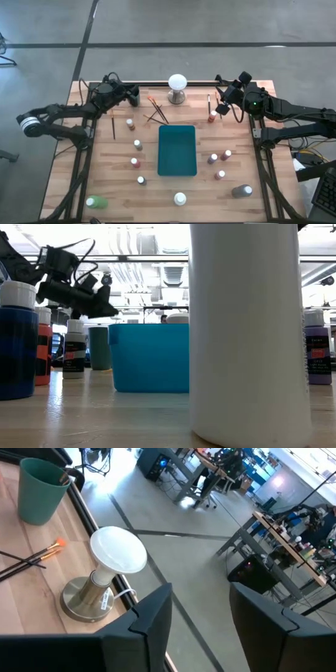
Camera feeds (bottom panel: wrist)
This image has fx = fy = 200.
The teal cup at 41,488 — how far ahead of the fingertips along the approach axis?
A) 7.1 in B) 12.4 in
B
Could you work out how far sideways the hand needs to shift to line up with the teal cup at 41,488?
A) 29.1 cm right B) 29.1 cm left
B
